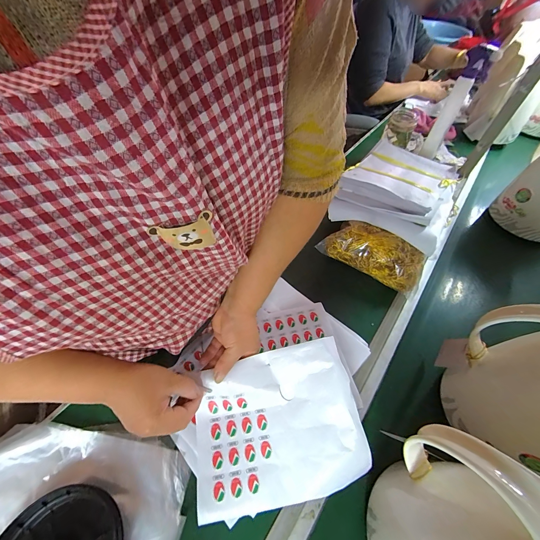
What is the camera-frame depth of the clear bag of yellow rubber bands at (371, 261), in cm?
52.5
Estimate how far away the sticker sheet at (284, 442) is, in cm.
34.8
